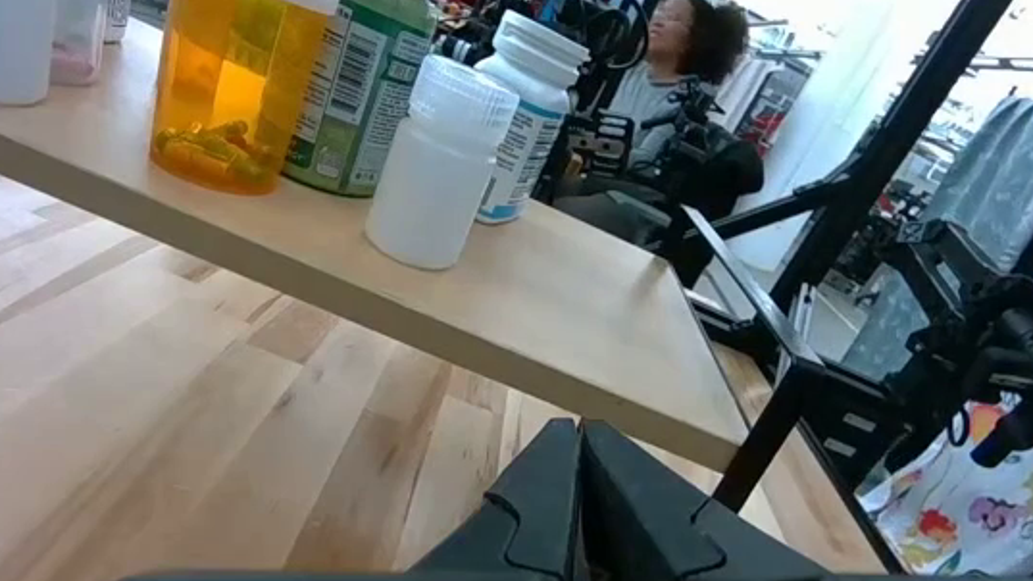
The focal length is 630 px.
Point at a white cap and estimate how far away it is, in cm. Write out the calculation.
Pixel: (464, 104)
Opposite edges: (416, 84), (509, 122)
Span in the image = √((509 − 416)² + (122 − 84)²) = 100 px
Real span ≈ 3.1 cm
Depth = focal length × real span ÷ span in the image = 630 × 3.1 ÷ 100 = 19.5 cm
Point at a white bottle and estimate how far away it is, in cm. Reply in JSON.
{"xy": [537, 58], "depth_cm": 25.5}
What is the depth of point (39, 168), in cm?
17.2
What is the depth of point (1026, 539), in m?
1.967
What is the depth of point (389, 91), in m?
0.224
